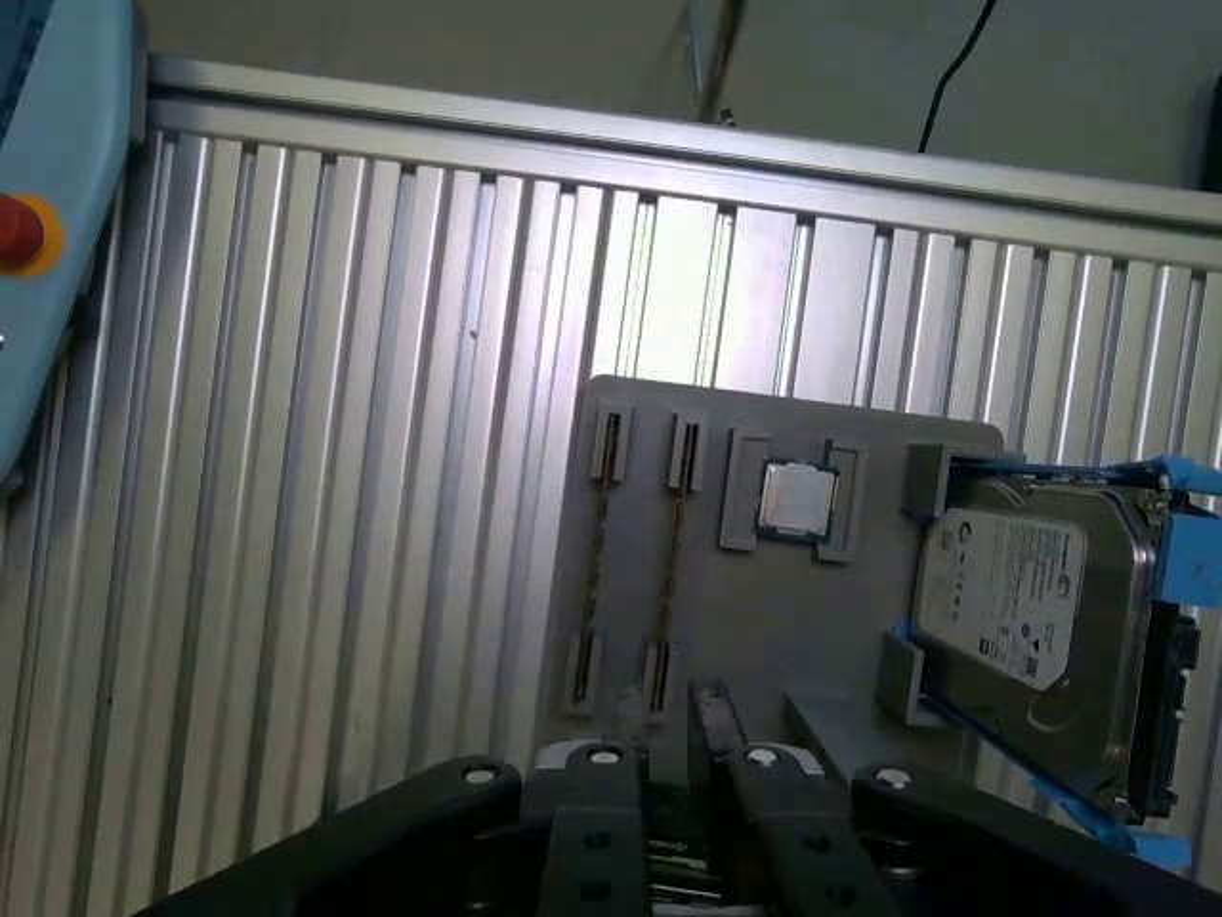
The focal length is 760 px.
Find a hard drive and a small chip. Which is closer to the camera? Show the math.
Hard drive: at (1051, 644), depth ≈ 25.7 cm
Small chip: at (799, 491), depth ≈ 35.5 cm
Depths: 25.7 < 35.5
Closer: hard drive
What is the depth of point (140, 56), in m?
0.344
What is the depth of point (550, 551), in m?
0.373
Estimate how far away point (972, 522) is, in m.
0.316
